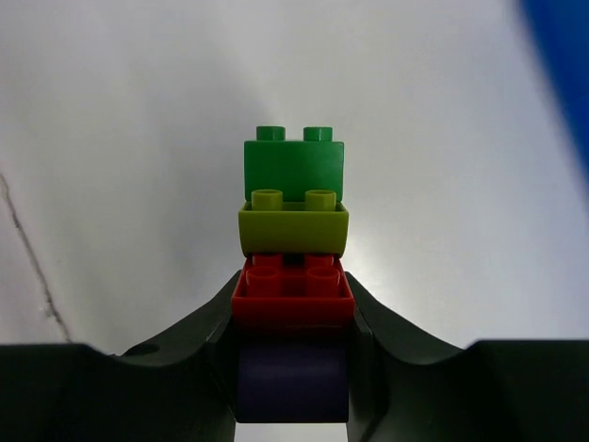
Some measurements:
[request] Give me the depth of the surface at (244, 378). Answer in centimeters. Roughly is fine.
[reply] I'd estimate 10 centimeters.
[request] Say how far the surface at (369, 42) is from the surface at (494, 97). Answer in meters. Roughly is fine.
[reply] They're about 0.10 meters apart.
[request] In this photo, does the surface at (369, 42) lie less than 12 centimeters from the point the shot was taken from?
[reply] no
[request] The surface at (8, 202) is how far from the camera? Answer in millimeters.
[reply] 252 millimeters, roughly.
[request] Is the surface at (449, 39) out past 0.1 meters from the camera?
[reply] yes
